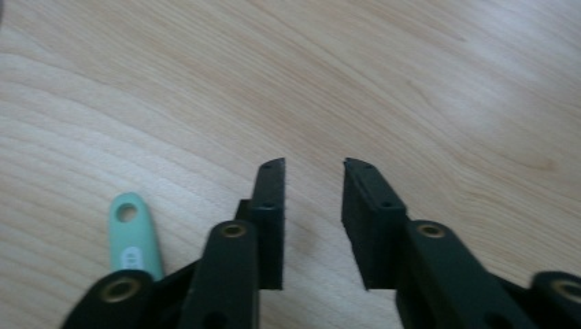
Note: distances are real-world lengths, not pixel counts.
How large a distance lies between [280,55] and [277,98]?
28 mm

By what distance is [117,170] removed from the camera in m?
0.13

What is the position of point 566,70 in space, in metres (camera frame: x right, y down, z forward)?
(0.191, -0.065, 0.205)

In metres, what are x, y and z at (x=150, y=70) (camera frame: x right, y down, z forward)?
(-0.070, -0.047, 0.149)

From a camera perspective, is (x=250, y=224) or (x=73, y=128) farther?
(x=73, y=128)

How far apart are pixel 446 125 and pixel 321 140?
0.08 metres

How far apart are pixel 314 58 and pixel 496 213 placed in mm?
129

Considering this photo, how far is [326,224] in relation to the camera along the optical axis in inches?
5.41

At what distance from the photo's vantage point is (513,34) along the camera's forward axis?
0.681 ft

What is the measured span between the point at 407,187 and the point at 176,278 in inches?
4.79

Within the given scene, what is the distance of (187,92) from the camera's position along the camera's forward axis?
14.8 centimetres

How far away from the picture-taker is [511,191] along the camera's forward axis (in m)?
0.16

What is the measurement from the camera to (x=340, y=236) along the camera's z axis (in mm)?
136

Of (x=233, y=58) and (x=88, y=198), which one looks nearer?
(x=88, y=198)

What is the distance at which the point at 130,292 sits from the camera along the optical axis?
56 millimetres

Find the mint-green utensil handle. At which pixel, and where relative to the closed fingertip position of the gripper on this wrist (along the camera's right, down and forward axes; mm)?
[136,235], offset (-69, 21, 4)

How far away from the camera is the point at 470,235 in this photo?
14.9cm

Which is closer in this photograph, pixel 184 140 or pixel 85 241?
pixel 85 241
